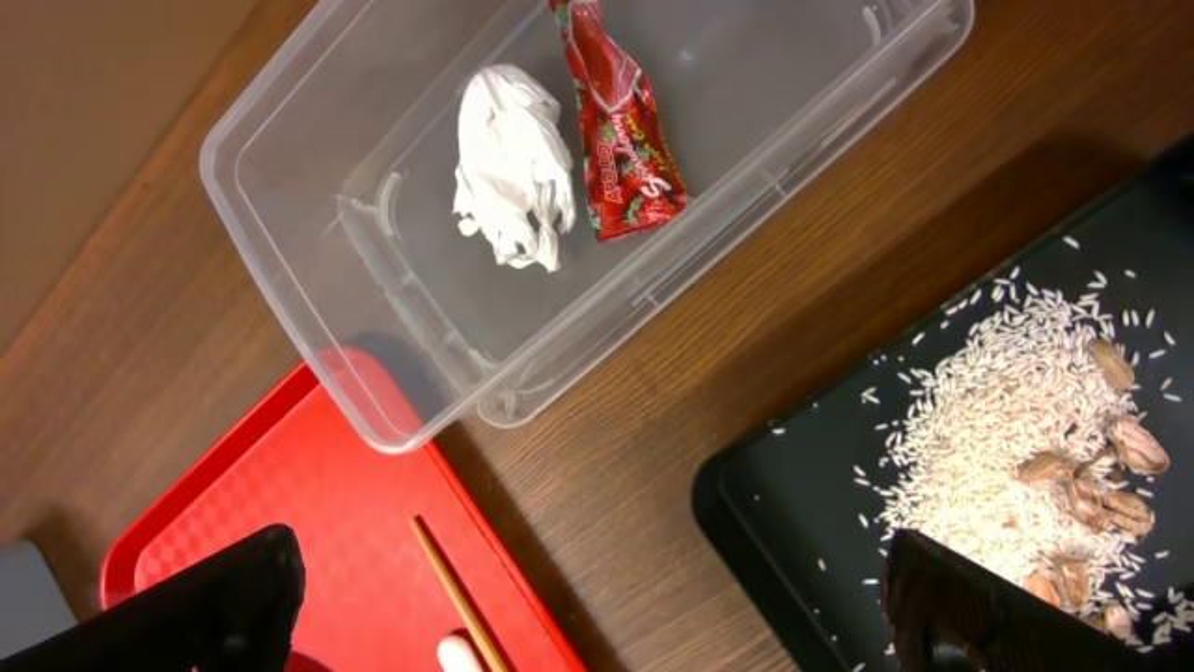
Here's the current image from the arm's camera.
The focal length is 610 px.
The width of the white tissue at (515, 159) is 2.3 in.
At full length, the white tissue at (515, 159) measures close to 4.0 in.
